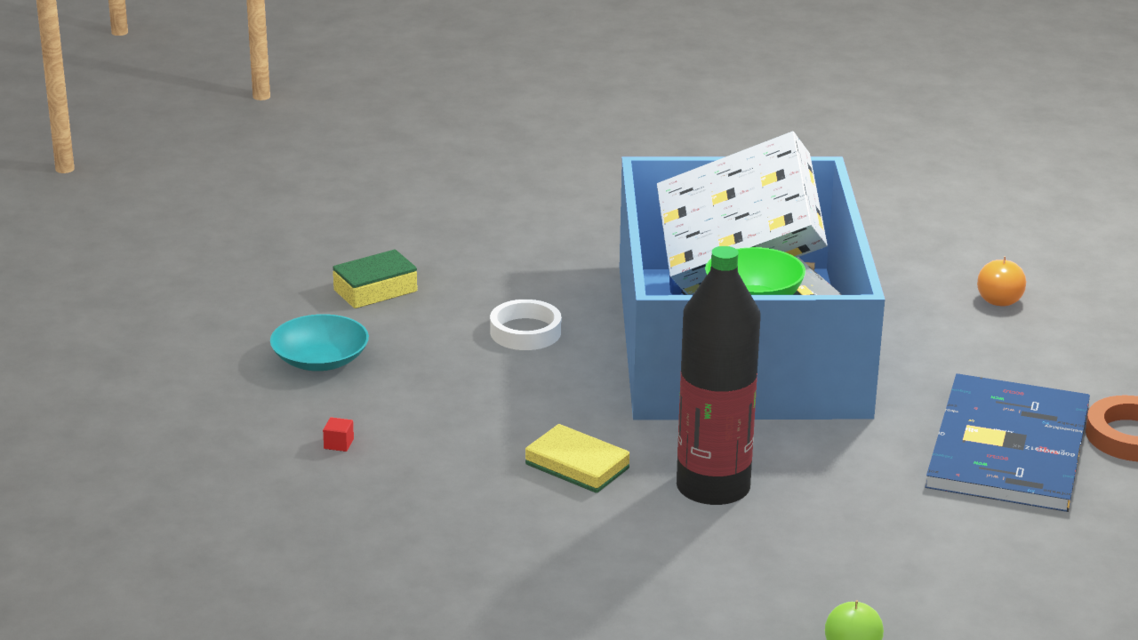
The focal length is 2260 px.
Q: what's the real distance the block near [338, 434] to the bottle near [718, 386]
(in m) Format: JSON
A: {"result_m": 0.48}
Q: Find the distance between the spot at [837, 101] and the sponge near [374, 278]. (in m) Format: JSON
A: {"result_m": 0.97}
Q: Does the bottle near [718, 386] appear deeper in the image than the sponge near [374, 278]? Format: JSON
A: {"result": false}
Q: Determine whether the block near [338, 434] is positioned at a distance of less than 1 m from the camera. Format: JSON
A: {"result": false}
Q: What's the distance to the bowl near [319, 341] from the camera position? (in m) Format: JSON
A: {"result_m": 2.94}
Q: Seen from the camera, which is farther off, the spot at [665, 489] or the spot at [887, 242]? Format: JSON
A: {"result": "spot at [887, 242]"}
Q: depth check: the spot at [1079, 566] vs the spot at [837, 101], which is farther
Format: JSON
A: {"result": "spot at [837, 101]"}
